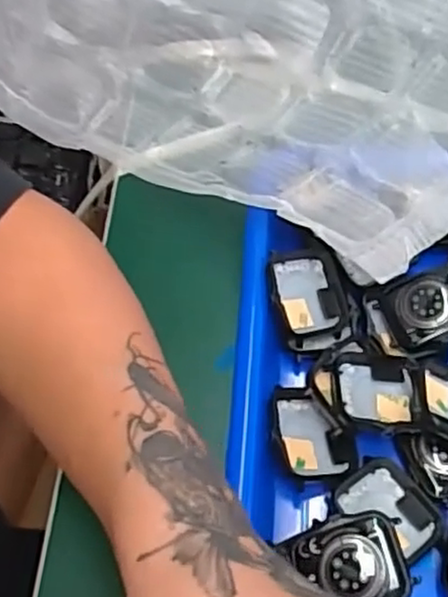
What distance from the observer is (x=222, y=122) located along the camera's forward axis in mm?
416

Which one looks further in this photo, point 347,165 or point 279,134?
point 279,134

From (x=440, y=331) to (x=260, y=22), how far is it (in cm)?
22.5

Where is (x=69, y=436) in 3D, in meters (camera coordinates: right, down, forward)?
(-0.055, 0.050, 0.260)

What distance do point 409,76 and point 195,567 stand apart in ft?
0.975

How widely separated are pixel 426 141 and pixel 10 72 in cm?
27.4

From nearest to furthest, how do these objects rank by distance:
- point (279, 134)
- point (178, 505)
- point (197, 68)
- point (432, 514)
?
1. point (178, 505)
2. point (432, 514)
3. point (279, 134)
4. point (197, 68)

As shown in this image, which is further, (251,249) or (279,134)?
(279,134)

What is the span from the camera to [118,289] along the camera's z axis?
30.1 cm

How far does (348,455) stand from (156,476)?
0.119 metres

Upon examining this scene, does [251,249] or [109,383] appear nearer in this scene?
[109,383]

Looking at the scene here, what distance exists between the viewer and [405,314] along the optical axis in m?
0.326

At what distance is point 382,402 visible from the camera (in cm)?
31.0

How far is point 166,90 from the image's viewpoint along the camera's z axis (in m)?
0.440

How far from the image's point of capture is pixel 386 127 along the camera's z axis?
0.364 metres

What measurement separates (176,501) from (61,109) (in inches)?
12.60

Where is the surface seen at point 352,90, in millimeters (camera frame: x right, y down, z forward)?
(75, -121, 396)

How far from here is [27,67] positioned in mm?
463

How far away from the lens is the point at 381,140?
36.3 cm

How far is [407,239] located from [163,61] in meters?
0.220

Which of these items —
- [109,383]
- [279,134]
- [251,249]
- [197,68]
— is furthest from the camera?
[197,68]

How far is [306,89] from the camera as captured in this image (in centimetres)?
40.9

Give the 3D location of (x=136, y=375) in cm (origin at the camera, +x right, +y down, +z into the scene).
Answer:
(-3.1, 2.8, 25.2)
